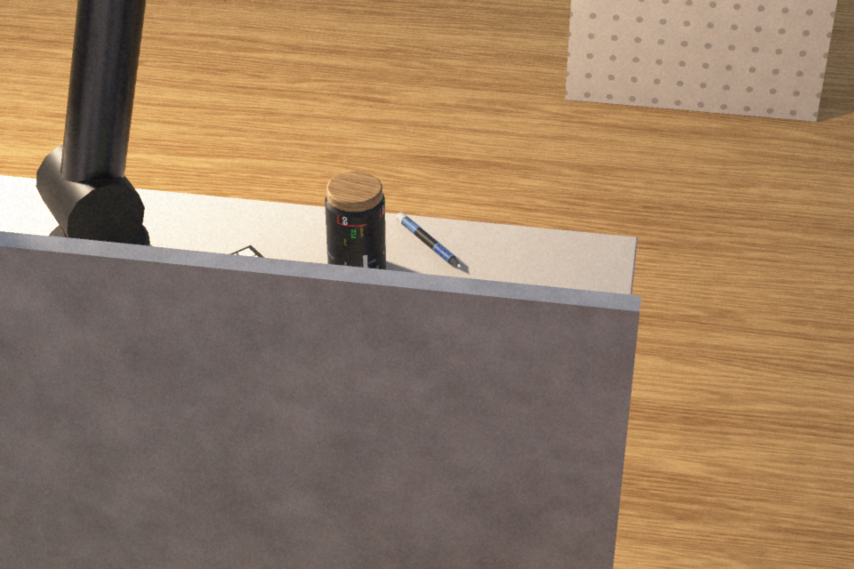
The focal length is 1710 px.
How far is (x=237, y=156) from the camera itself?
11.672 feet

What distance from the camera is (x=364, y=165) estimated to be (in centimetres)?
353.3

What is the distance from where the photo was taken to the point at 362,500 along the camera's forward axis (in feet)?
5.041

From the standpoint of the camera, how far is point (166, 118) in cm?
366.9

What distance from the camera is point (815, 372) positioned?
9.965 feet

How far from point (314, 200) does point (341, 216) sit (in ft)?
4.490

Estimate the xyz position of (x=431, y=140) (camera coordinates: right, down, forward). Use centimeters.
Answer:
(1.0, -30.4, 360.4)

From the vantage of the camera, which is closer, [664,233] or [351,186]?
[351,186]

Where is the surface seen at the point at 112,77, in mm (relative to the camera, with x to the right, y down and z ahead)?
(-369, -242, 1998)

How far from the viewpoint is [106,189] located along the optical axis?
6.768ft

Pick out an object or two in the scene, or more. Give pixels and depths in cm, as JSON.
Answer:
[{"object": "marker", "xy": [427, 239], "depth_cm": 220.9}]

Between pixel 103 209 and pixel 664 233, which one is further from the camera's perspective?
pixel 664 233

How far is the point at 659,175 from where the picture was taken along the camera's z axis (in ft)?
11.507

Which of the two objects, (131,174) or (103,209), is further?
(131,174)

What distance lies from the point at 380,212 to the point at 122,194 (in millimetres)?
315

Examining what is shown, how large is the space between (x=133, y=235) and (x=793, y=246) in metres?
1.614

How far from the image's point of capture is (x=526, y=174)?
3.509 meters

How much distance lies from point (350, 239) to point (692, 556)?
36.64 inches
